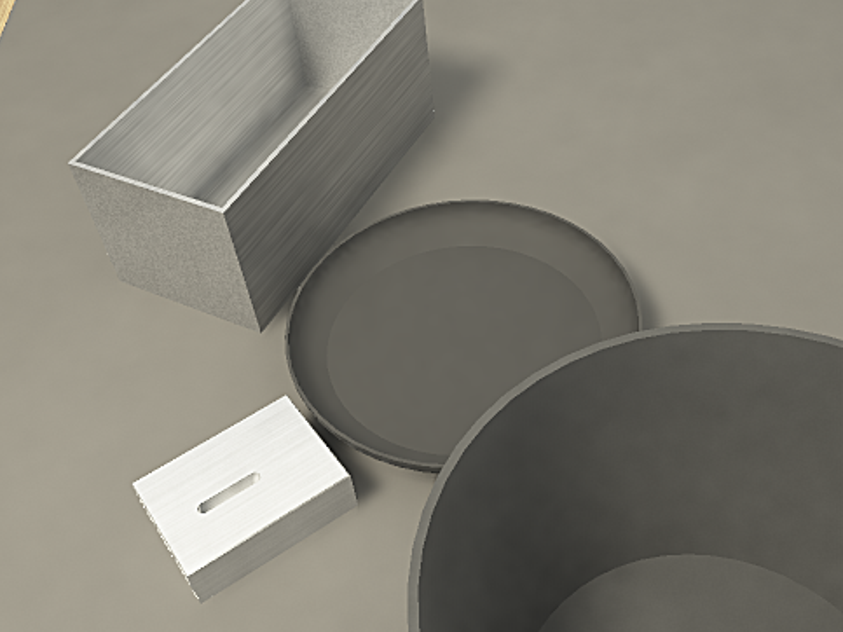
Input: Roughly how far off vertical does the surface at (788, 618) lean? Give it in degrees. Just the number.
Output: 90
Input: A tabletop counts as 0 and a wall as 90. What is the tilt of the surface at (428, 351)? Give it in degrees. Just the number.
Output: 0
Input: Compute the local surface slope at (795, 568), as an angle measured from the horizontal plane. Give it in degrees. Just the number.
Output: 71
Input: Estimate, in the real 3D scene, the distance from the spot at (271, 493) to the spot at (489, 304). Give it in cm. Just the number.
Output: 13
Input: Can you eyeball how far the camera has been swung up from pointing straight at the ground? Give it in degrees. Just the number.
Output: 43
